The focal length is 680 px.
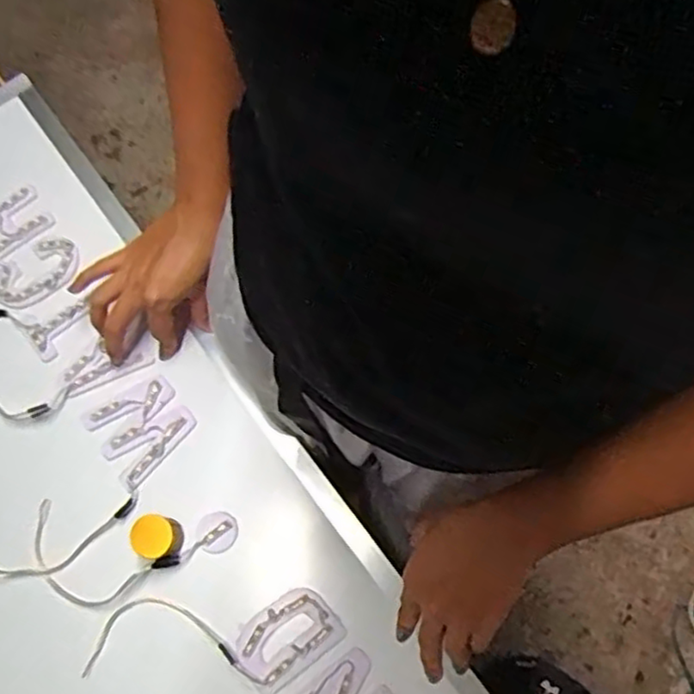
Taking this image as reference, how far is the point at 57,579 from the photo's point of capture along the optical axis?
0.556 m

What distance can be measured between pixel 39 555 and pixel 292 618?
0.218 m

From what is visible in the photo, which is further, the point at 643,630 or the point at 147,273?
the point at 643,630

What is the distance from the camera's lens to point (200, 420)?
1.944 feet

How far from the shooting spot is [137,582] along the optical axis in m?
0.546

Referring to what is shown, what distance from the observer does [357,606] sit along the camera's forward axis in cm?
55.1

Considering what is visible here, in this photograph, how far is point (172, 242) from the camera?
54.1 centimetres

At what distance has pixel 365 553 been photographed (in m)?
0.567

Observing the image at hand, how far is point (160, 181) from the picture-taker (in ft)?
5.185

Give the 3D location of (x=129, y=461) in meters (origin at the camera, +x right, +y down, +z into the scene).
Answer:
(-0.188, 0.099, 0.580)

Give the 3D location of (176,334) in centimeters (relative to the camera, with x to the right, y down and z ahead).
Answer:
(-14.9, -1.0, 58.9)

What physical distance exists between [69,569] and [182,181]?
0.334 metres

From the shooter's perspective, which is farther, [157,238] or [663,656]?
[663,656]

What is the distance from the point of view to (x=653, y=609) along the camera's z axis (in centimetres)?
128.3

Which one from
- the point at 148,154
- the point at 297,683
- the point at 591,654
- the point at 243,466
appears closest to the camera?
the point at 297,683

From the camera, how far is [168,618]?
54.6 cm

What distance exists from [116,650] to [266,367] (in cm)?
26.7

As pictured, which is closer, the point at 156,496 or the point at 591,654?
the point at 156,496

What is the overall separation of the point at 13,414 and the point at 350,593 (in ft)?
1.091

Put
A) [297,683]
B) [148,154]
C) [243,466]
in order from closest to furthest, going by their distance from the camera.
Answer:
[297,683] → [243,466] → [148,154]

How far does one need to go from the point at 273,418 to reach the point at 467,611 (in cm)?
21.5

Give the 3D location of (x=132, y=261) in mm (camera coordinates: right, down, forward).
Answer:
(-174, -69, 547)

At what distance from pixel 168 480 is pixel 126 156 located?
119.8 cm
